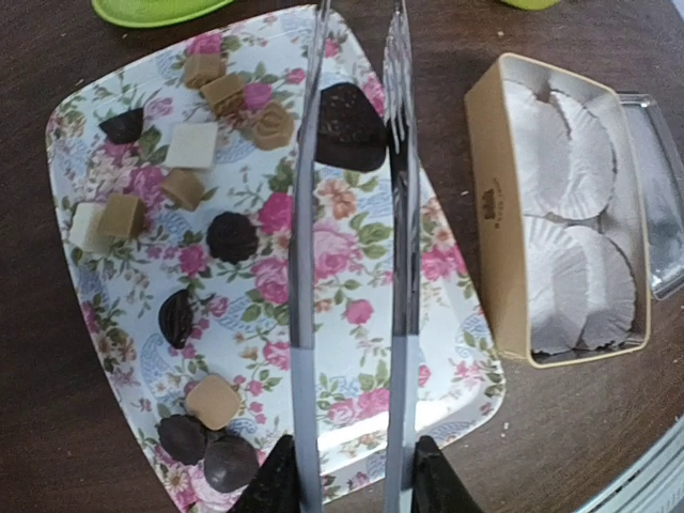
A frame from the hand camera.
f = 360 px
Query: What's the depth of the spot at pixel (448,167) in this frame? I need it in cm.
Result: 22.3 centimeters
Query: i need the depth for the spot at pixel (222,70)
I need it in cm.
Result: 18.8 centimeters
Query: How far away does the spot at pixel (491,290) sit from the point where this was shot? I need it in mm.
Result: 208 millimeters
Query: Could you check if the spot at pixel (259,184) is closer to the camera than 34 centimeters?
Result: yep
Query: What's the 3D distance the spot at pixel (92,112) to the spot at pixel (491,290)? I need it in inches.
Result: 11.3 inches
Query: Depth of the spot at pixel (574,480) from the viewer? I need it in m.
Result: 0.222 meters
